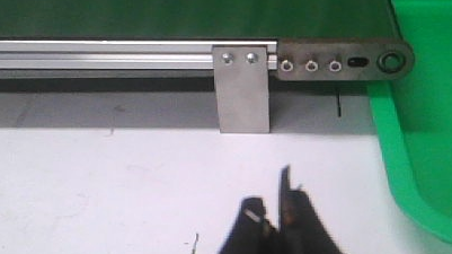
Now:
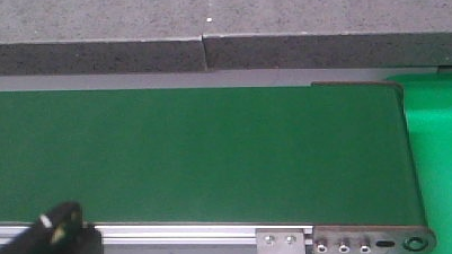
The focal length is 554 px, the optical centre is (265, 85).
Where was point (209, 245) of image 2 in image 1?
[158, 73]
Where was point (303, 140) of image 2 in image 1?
out of view
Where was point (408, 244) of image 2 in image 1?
[383, 63]
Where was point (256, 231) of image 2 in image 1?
[213, 47]
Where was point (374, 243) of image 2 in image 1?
[346, 61]
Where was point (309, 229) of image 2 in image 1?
[273, 46]
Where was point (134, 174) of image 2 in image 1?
[77, 3]
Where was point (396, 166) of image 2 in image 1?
out of view
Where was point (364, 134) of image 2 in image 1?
out of view
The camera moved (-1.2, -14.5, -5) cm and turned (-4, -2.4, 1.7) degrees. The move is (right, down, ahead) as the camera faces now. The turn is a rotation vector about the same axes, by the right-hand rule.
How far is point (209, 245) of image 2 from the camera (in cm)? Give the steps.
In image 1: (158, 73)
Lens distortion: small
Without the rotation = (158, 73) rotated by (4, 2.4, -1.7) degrees = (181, 37)
Disparity in y = 37 - 245 = -208 px
Pixels from centre = 37 - 85 = -48 px
Depth = (focal length * move down - pixels from centre * move ahead) / disparity = (554 * (-14.5) - (-48) * (-5)) / (-208) = (-8033 - 240) / (-208) = -8273 / (-208) = 39.8 cm
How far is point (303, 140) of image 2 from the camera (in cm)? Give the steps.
In image 1: out of view, so can't triangulate
Estimated depth ~ 44.0 cm
